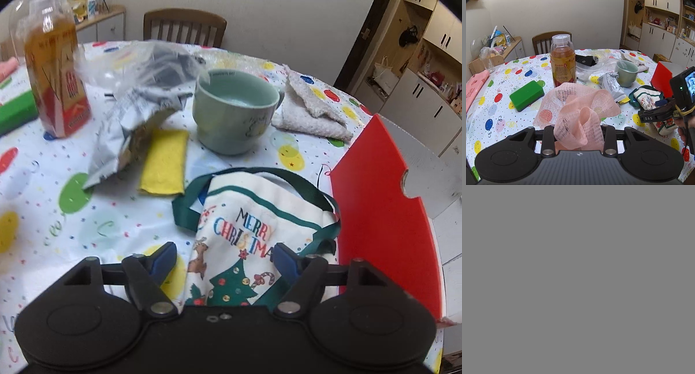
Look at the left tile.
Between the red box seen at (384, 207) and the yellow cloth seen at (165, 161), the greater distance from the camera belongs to the yellow cloth.
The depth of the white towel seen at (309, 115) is 31.1 cm.
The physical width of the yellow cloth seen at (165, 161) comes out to 4.0 cm.
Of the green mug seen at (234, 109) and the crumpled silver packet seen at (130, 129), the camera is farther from the green mug.
